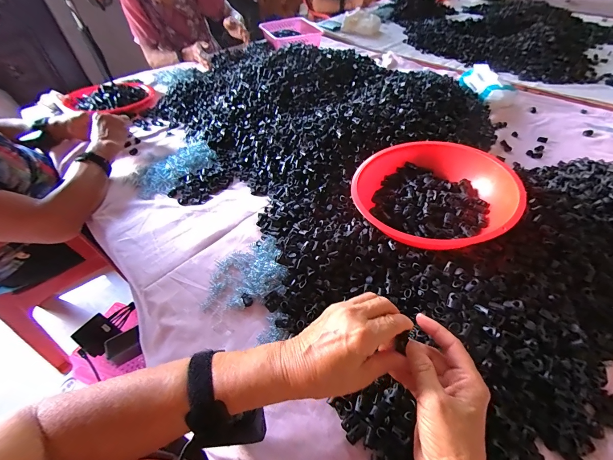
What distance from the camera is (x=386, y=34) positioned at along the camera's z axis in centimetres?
132.6

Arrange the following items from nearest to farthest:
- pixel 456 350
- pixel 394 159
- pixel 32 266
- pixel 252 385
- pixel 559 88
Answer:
pixel 252 385 < pixel 456 350 < pixel 394 159 < pixel 32 266 < pixel 559 88

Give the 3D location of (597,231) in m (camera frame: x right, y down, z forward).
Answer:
(0.439, 0.002, 0.433)

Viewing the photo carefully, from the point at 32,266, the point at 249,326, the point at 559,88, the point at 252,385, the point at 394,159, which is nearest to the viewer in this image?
the point at 252,385

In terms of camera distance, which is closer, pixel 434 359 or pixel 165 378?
pixel 165 378

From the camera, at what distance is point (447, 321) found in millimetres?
350

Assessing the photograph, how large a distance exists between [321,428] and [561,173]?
0.644 m

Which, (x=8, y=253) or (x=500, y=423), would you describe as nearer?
(x=500, y=423)

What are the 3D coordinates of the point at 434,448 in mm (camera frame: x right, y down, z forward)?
(106, 181, 238)

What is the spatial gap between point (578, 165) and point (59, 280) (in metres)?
1.190

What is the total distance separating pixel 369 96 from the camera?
2.166ft

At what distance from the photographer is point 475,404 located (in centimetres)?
25.2

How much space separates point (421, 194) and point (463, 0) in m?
1.870

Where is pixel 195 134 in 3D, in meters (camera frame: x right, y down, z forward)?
(-0.286, -0.247, 0.743)

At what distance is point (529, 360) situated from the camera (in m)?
0.333

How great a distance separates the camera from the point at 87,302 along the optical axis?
1264 millimetres

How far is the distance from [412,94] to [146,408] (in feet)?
2.385

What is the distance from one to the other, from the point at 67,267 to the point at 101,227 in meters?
0.253

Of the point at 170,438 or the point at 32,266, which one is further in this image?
the point at 32,266

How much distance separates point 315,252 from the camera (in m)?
0.447

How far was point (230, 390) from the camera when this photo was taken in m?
0.256

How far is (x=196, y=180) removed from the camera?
2.029ft

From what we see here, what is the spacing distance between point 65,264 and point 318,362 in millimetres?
738
